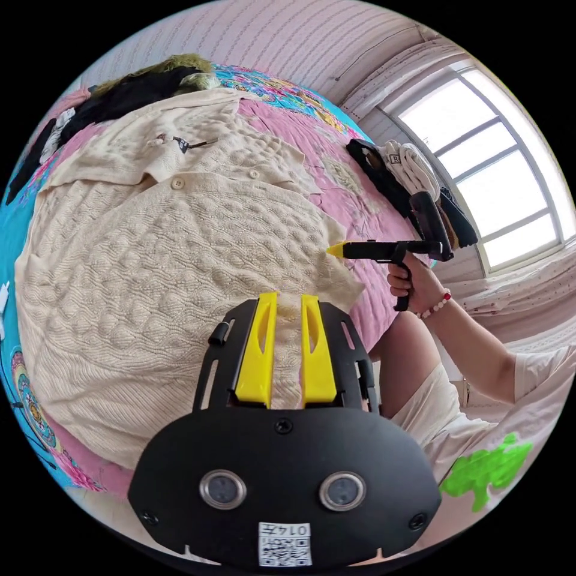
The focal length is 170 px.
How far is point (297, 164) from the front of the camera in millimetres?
337

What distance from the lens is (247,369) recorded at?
0.229 ft

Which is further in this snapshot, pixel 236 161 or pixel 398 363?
pixel 398 363

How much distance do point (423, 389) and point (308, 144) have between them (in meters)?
0.75

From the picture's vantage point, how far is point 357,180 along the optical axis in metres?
0.47

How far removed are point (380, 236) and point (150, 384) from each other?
1.836ft

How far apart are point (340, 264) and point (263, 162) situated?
22.4 centimetres

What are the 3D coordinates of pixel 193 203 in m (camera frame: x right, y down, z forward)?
(-0.121, -0.113, 0.173)

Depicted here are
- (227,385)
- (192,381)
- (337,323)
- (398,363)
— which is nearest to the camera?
(227,385)

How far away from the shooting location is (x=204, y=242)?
0.559 feet

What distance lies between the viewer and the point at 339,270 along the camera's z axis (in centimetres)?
25.5

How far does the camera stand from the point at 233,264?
0.598 feet

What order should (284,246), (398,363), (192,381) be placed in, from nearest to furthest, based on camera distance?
1. (192,381)
2. (284,246)
3. (398,363)

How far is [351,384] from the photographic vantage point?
0.209ft

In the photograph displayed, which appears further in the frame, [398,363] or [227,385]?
[398,363]

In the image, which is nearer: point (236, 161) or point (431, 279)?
point (431, 279)

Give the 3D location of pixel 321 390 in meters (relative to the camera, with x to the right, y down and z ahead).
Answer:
(0.013, 0.040, 0.062)

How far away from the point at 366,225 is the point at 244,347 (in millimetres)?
436

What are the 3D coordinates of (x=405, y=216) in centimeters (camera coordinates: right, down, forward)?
(51.4, -33.8, 59.6)

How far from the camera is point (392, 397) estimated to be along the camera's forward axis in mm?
347

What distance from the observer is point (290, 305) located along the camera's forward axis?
0.20 m

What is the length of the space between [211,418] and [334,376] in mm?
52

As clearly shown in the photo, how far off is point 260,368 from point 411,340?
0.49 metres
